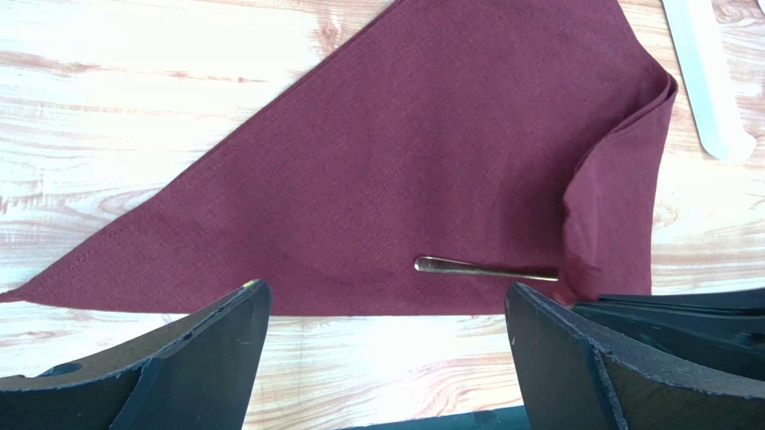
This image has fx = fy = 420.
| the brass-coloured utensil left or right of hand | right |
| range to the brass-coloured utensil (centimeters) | 33.9 |
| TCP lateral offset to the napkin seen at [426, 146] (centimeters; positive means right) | 2.7 |
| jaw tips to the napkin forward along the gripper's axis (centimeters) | 17.8 |
